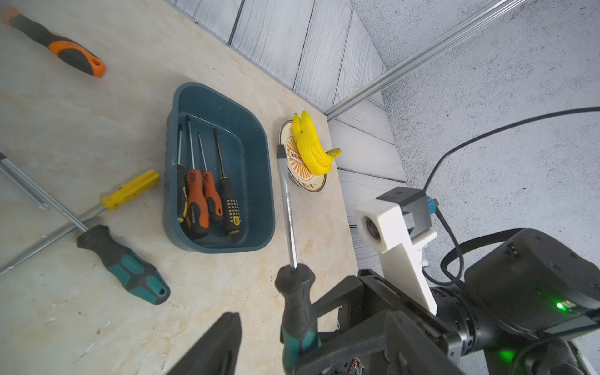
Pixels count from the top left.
hmm, the storage box at (x=169, y=155)... left of my hand or right?
left
Distance the end effector must still advance to draw level with the storage box at (x=169, y=155)?
21cm
